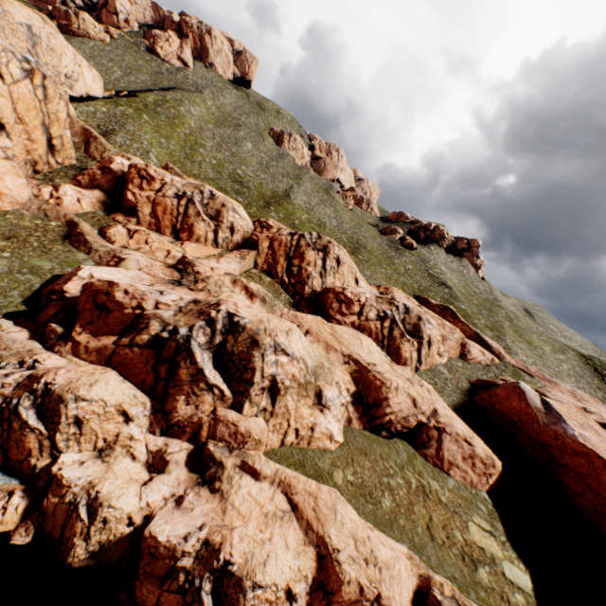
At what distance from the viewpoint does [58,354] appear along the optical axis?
60.9 feet

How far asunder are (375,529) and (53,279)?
101ft

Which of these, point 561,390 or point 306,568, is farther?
point 561,390

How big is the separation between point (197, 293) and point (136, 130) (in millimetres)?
44843

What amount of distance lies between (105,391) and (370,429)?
1974 cm

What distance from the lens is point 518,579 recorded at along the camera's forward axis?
66.4ft

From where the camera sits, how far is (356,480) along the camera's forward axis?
70.7 ft

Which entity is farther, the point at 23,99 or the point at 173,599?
the point at 23,99

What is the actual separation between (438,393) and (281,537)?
26.6 meters

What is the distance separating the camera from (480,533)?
869 inches

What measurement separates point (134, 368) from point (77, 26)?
3974 inches

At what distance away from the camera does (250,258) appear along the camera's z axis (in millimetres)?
41625

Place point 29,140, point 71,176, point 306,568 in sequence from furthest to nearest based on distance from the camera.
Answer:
point 71,176
point 29,140
point 306,568

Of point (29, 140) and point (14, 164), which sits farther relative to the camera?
point (29, 140)

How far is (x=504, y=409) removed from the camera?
33500 millimetres

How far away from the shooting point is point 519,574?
20.5m

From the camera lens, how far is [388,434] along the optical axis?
25781 mm

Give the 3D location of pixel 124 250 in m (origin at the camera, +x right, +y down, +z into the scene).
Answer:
(-18.79, -5.53, 31.91)

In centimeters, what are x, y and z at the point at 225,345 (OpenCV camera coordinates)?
(-521, 284, 2045)

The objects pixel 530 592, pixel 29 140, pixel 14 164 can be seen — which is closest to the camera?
pixel 530 592

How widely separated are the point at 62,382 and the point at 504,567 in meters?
30.0

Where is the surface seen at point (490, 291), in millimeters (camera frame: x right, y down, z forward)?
(47948, -3035, 77688)

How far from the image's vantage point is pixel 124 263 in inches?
1148
